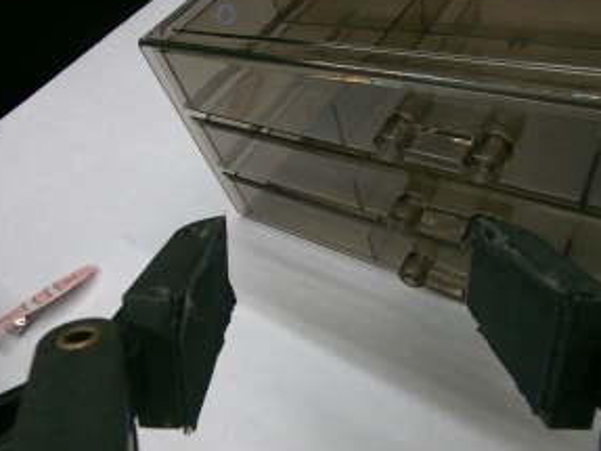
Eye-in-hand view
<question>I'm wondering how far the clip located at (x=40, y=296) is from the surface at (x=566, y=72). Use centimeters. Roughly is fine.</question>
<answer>about 25 centimeters</answer>
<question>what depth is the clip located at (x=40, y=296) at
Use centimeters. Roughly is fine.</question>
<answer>about 24 centimeters</answer>
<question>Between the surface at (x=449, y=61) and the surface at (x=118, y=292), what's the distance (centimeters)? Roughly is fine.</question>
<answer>about 19 centimeters</answer>
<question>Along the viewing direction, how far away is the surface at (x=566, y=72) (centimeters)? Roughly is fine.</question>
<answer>about 10 centimeters</answer>
